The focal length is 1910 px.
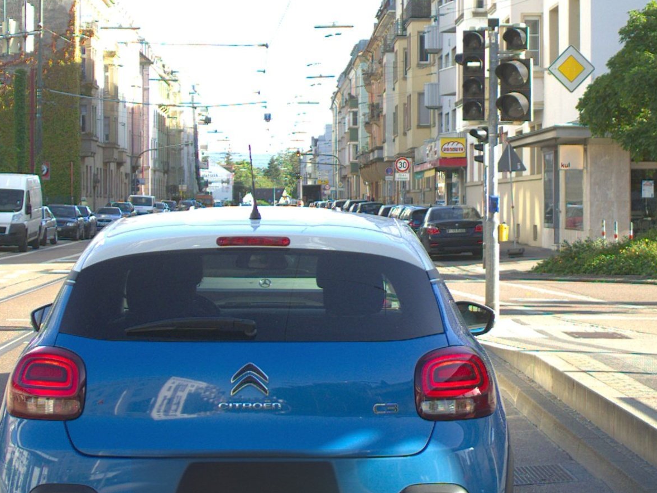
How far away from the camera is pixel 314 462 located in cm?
583

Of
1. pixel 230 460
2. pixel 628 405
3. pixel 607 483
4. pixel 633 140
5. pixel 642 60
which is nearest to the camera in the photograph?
pixel 230 460

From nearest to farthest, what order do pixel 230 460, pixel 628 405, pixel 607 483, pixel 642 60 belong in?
pixel 230 460, pixel 607 483, pixel 628 405, pixel 642 60

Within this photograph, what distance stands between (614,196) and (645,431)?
125 feet

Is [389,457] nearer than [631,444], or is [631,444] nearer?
[389,457]

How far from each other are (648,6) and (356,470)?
143 feet

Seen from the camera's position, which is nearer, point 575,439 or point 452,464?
point 452,464

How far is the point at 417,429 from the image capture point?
5891 mm

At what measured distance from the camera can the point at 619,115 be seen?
41.2 m

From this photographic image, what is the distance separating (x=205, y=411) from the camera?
5.85 m

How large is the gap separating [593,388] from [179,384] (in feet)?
22.7

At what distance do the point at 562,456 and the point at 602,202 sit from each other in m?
38.2

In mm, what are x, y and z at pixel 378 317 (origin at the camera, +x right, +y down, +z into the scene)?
(155, 221, 5971)

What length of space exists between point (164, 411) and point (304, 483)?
1.58ft

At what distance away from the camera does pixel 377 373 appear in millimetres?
5944

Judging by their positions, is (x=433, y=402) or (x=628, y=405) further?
(x=628, y=405)

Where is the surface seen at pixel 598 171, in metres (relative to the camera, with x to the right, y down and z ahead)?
(6.90, -1.90, 49.04)

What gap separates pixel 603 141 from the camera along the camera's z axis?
4841cm

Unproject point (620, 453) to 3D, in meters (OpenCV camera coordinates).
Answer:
(1.62, 1.14, 10.65)

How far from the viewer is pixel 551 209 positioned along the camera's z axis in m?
59.0

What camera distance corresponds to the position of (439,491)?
19.1 feet

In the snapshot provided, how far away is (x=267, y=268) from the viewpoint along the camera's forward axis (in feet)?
20.0

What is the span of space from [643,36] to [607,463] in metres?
30.9
